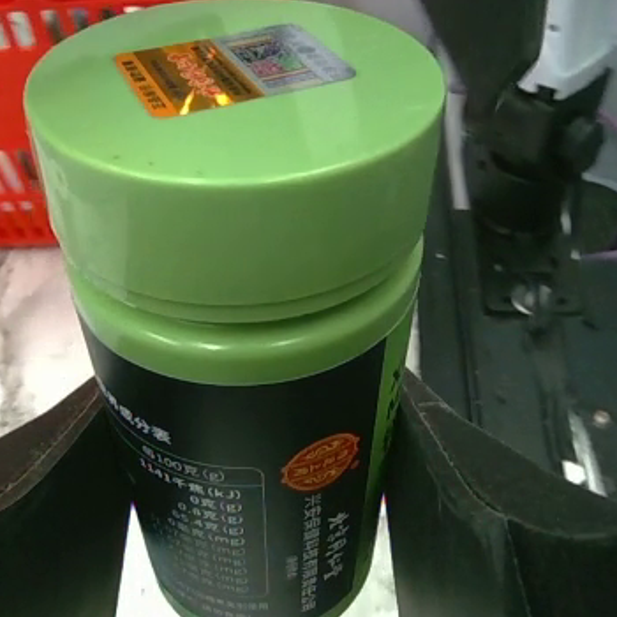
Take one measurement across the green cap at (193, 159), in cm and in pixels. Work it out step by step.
True span ≈ 4.1 cm
Edges: (39, 159), (434, 159)
Span in pixels = 434 - 39 = 395 px
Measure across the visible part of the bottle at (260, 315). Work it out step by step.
True span ≈ 4.3 cm
Edges: (90, 355), (416, 279)
Span in pixels = sqrt((416 - 90)^2 + (355 - 279)^2) = 335 px
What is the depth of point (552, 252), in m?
0.520
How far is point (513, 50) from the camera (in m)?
0.106
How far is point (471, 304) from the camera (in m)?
0.501
